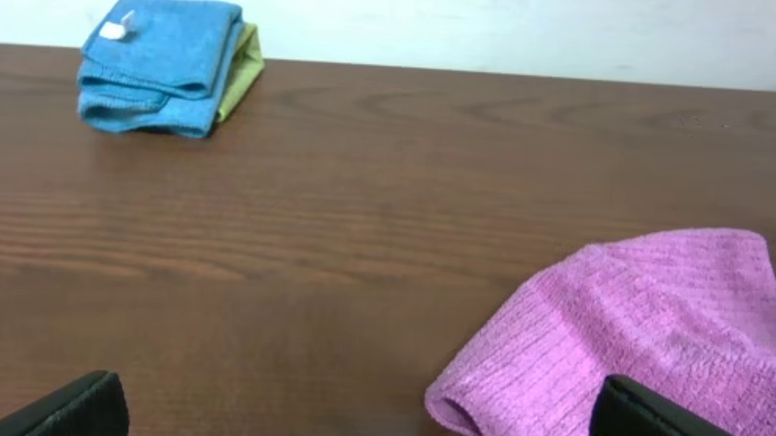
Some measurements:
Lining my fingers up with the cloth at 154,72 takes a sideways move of seventeen centimetres to the left.
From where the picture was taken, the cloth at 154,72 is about forty-three centimetres away.
